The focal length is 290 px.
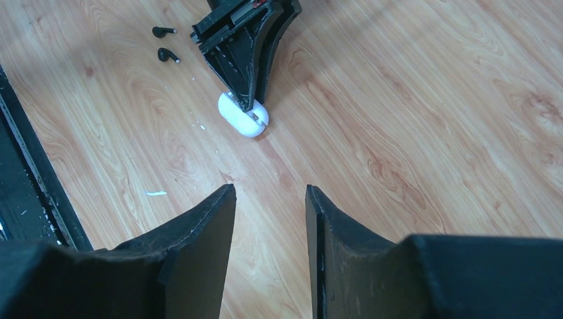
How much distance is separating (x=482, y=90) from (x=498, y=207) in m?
0.137

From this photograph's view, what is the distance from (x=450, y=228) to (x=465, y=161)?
0.080 metres

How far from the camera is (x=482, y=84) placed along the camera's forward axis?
1.098ft

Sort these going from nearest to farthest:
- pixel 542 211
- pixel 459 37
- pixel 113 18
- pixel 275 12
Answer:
1. pixel 275 12
2. pixel 542 211
3. pixel 459 37
4. pixel 113 18

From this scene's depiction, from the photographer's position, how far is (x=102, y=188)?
385mm

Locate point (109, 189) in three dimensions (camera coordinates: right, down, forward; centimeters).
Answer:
(-23.0, 4.2, 38.3)

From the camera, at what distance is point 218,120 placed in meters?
0.375

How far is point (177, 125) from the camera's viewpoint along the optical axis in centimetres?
38.2

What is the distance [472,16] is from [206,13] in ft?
1.134

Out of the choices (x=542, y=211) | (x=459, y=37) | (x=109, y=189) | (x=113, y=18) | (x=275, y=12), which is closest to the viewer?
(x=275, y=12)

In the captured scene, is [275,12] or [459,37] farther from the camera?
[459,37]

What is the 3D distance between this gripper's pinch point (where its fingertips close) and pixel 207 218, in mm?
56

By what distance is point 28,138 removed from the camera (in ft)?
1.356

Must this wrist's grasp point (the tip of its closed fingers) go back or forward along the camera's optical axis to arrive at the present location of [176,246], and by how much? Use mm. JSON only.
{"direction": "back", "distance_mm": 77}

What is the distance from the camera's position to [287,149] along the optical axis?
0.357 m

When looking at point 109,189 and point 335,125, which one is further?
point 109,189

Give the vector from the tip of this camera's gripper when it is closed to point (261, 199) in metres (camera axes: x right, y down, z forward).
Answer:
(-0.016, 0.034, 0.204)

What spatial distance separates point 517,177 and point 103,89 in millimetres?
541

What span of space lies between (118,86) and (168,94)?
3.14 inches

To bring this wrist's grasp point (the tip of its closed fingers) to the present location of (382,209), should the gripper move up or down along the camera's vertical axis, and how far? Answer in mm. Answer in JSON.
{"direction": "down", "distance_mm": 42}

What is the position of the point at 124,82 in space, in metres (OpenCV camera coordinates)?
(-0.219, -0.107, 0.402)

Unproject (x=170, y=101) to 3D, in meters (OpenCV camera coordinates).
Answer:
(-0.147, -0.077, 0.388)

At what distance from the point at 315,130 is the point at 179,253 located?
30.0 centimetres

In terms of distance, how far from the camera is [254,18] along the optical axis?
0.872ft

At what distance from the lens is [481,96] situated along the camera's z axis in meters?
0.333

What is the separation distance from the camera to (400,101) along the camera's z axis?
346 mm

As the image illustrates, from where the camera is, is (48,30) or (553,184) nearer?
(553,184)
